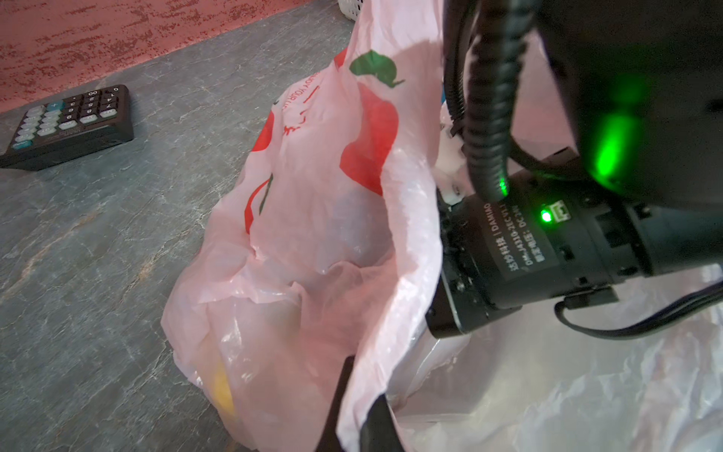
Query: Which is nearer to the camera, would you say: the spot at (x=151, y=421) or the spot at (x=189, y=138)?
Result: spot at (x=151, y=421)
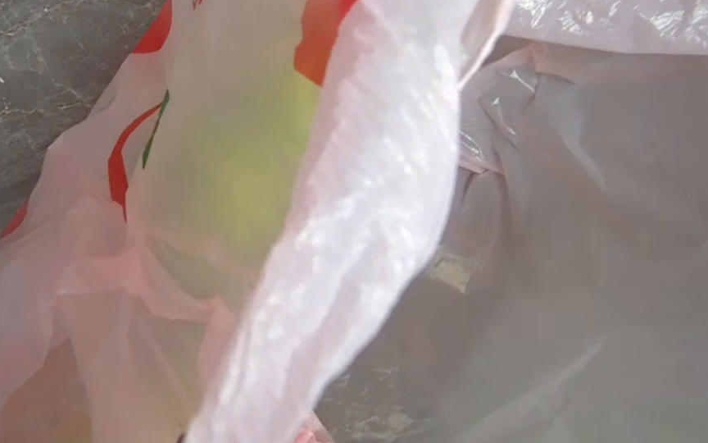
Query: Which is nearer to the camera, would you say: the spot at (x=444, y=152) or the spot at (x=108, y=0)?
Result: spot at (x=444, y=152)
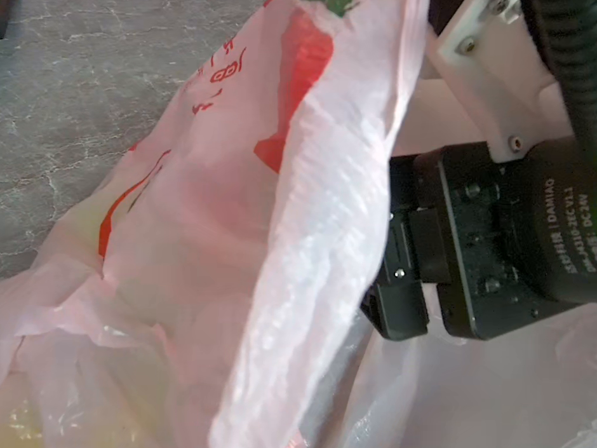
Query: Which is nearer to the camera, would you say: the spot at (x=105, y=36) or the spot at (x=13, y=167)?
Result: spot at (x=13, y=167)
